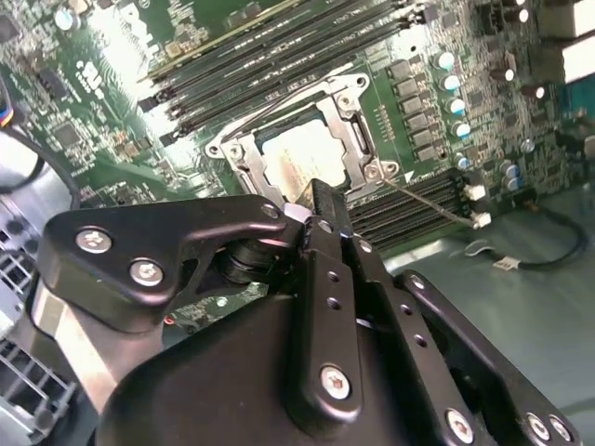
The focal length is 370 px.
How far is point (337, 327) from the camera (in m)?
0.08
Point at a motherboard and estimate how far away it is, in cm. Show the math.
Position in the image: (164, 99)
Opposite edges: (23, 127), (577, 127)
Apparent size = 577 - 23 = 554 px
Actual size ≈ 33.2 cm
Distance from the camera = focal length · actual size / apparent size = 370 · 33.2 / 554 = 22.2 cm
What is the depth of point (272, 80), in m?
0.21
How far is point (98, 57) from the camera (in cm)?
20.0
